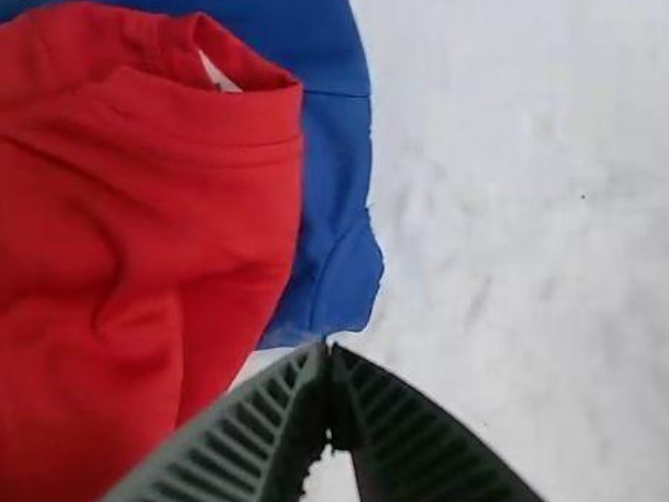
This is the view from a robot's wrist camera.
How far back from the lens is the blue shirt near 294,31 (millimetres)?
approx. 271 mm
How far away from the viewer does the spot at pixel 367,141 sit (millimetres)?
approx. 271 mm
How far does the camera sit from the red shirt near 87,266 (millimetres)?
approx. 236 mm
